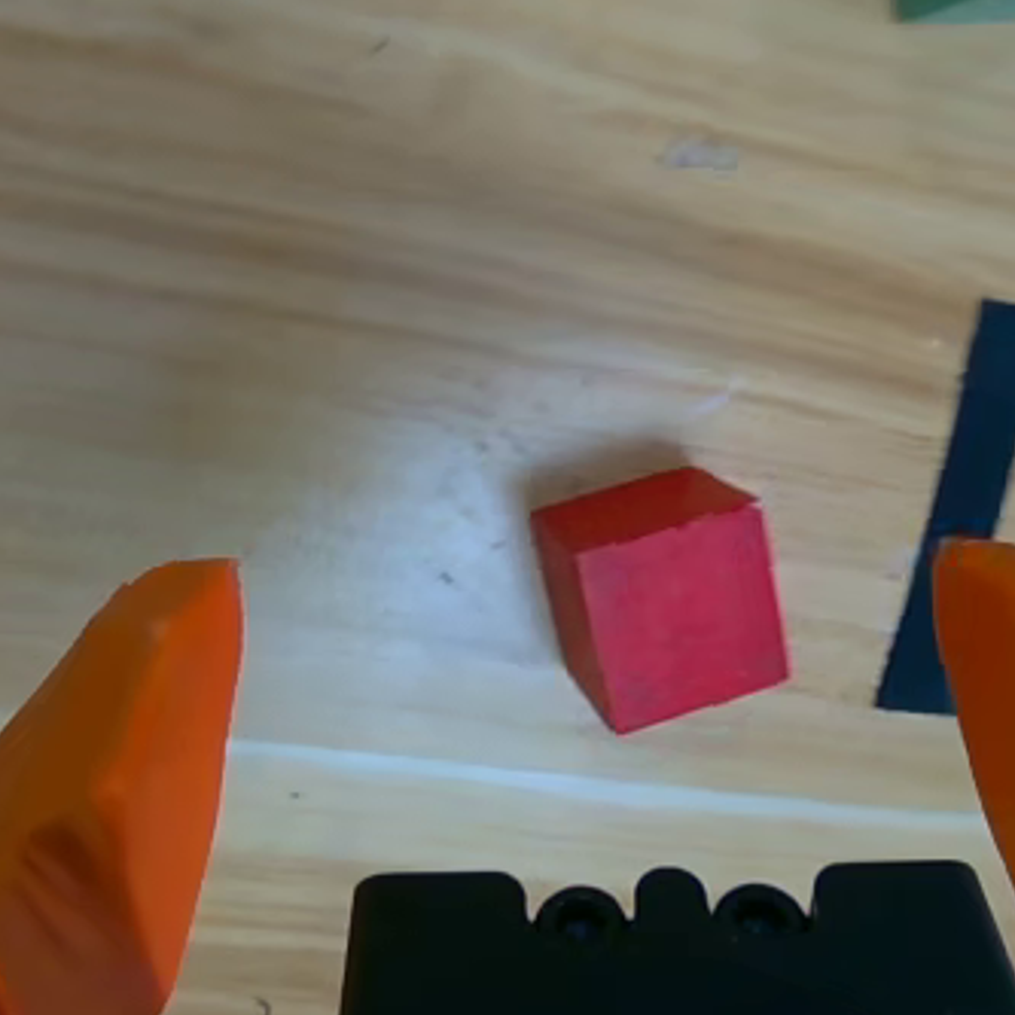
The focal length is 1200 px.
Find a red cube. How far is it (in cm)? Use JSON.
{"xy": [656, 565], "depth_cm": 23.7}
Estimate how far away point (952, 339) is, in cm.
28.2
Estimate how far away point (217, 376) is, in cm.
25.1
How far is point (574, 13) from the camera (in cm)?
24.9
